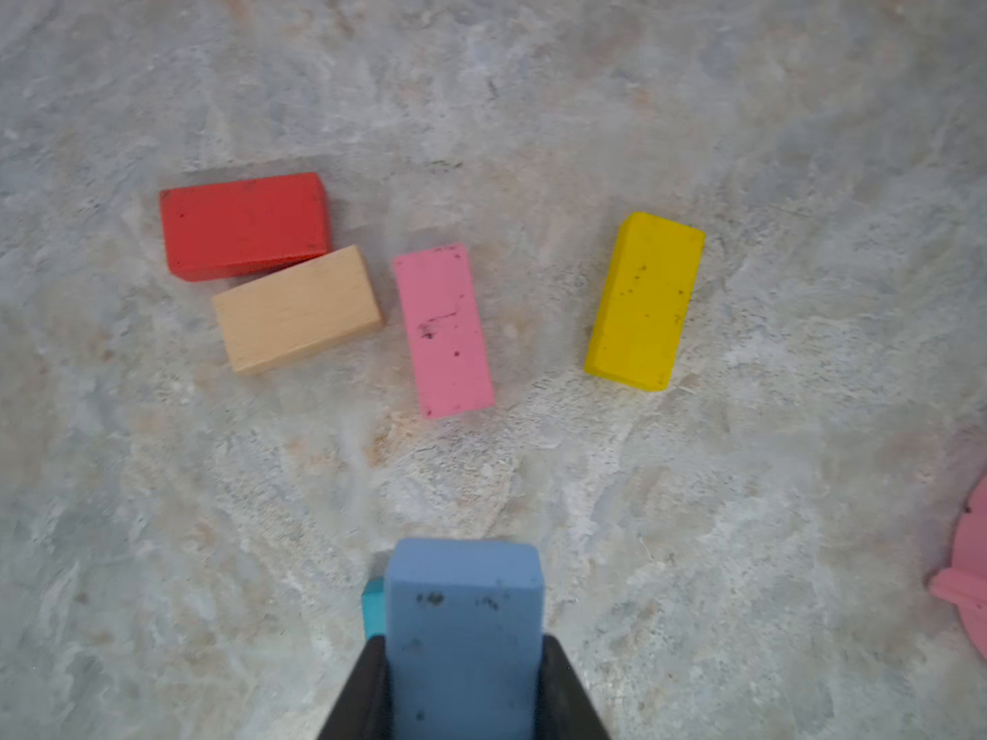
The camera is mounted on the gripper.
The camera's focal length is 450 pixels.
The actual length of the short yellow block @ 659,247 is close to 0.062 meters.
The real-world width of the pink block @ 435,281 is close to 0.029 meters.
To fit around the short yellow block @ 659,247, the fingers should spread 0.033 meters.
